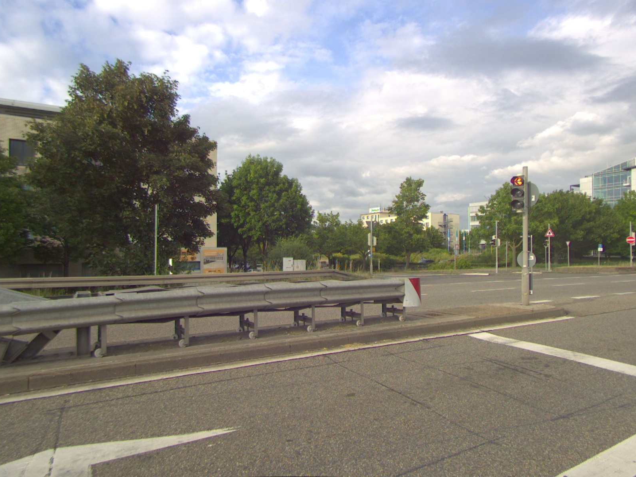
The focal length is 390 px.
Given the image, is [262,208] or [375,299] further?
[262,208]

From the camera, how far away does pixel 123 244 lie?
53.2 feet

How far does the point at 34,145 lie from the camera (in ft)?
48.6

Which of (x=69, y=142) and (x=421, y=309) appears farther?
(x=69, y=142)

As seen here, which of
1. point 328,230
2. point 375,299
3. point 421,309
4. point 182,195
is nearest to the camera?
point 375,299

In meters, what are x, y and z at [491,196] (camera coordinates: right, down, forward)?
(23.11, -5.31, 53.73)

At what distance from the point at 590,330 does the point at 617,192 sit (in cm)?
7762

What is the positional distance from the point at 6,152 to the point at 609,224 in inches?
2652

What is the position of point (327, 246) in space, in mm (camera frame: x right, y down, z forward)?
(1502, 1292, 67331)

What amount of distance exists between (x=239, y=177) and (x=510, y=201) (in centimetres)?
3567

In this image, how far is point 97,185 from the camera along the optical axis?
58.6 ft

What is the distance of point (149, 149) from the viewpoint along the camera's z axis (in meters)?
15.4

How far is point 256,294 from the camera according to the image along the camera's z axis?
18.5 feet

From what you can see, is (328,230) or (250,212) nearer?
(250,212)

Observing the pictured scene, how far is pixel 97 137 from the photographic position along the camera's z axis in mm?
13513

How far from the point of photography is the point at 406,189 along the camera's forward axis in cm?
5839

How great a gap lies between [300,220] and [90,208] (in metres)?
29.2

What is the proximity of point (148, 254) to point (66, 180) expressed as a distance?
414cm

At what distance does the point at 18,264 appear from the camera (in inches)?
1164

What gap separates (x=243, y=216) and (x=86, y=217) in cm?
2778

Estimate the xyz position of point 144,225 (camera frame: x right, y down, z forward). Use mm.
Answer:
(-7234, -497, 15907)

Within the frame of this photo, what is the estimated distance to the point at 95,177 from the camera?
49.0ft

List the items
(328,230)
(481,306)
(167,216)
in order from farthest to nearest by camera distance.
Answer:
1. (328,230)
2. (167,216)
3. (481,306)
